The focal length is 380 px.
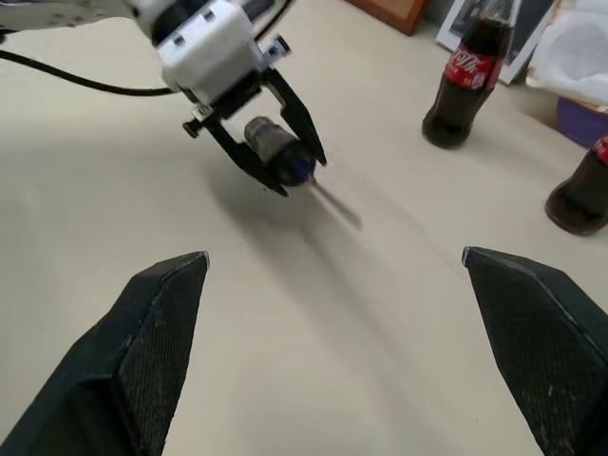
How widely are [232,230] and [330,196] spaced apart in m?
0.110

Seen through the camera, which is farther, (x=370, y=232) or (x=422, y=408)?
(x=370, y=232)

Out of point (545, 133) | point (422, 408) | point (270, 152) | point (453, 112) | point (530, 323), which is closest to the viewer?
point (530, 323)

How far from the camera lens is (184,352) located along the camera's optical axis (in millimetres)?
84

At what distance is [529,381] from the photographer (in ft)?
0.240

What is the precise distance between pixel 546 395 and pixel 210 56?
0.207 m

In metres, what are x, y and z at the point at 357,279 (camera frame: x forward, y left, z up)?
(0.327, -0.049, -0.044)

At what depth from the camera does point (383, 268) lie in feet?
1.114

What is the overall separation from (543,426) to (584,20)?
564 mm

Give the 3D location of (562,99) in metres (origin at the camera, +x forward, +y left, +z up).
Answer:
(0.515, -0.362, 0.180)

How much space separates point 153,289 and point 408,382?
0.823ft

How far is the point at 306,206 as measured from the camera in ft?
1.225

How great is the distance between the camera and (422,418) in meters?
0.259

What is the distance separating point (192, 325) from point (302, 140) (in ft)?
0.813

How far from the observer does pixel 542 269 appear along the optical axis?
2.97 inches

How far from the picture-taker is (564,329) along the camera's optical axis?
0.210 ft

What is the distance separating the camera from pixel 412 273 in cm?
34.2

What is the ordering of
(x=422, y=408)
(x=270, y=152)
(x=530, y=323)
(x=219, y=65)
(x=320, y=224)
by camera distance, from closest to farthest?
(x=530, y=323) < (x=219, y=65) < (x=422, y=408) < (x=270, y=152) < (x=320, y=224)

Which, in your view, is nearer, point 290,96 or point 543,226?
point 290,96

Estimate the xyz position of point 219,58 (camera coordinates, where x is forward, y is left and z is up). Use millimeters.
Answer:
(207, 45, 95)

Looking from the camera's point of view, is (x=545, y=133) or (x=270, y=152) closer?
(x=270, y=152)

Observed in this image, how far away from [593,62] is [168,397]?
1.943 ft

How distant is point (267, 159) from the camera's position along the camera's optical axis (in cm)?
30.9
